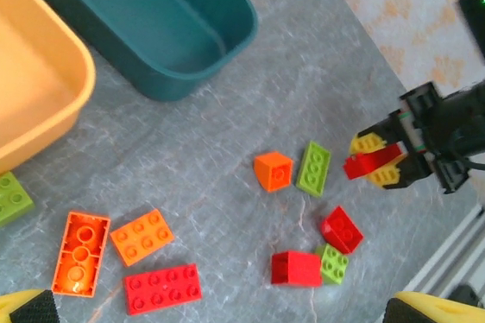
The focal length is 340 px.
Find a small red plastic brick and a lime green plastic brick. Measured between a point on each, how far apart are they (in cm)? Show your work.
Small red plastic brick: at (155, 290), depth ~ 28.8 cm
Lime green plastic brick: at (2, 198), depth ~ 26.5 cm
Gap in the image plane ~ 14.2 cm
Depth gap = 28.8 - 26.5 = 2.3 cm
Distance = sqrt(gap in the image plane**2 + depth gap**2) = sqrt(14.2**2 + 2.3**2) = 14.4 cm
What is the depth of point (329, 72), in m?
0.50
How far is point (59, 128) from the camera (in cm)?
28.0
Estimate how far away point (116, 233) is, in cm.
29.0
